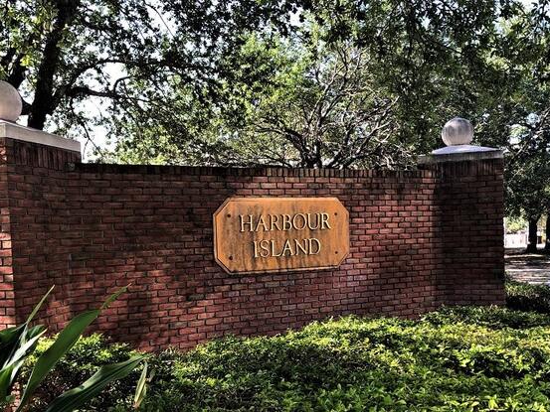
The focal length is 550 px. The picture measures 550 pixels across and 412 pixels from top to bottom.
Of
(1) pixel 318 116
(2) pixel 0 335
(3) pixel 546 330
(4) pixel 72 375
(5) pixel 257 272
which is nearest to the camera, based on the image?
(2) pixel 0 335

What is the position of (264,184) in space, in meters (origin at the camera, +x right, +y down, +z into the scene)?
(-0.12, -0.24, 6.07)

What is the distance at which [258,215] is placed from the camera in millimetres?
6026

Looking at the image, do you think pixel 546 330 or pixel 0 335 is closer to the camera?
pixel 0 335

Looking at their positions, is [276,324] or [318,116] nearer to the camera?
[276,324]

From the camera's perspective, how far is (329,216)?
6.44 meters

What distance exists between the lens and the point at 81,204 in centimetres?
512

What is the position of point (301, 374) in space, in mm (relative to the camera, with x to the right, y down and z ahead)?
(171, 1084, 3540)

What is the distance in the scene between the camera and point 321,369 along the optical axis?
3618mm

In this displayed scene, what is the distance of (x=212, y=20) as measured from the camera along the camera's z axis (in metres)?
8.87

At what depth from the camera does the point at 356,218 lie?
21.8 feet

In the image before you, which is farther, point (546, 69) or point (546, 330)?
point (546, 69)

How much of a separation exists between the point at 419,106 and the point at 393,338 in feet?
12.6

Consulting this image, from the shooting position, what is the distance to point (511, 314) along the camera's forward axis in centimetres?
557

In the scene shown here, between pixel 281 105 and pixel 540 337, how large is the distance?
989cm

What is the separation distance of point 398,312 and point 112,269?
3.56m

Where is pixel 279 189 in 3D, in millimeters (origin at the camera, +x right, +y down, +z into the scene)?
(54, -189, 6168)

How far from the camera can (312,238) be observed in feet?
20.7

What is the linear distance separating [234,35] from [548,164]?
17.3 m

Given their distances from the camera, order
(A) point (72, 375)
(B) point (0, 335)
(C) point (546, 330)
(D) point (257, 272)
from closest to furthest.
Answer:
(B) point (0, 335)
(A) point (72, 375)
(C) point (546, 330)
(D) point (257, 272)

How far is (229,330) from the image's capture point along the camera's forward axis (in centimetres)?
586

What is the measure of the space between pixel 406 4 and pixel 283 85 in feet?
13.7

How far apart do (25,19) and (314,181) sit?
3.80 meters
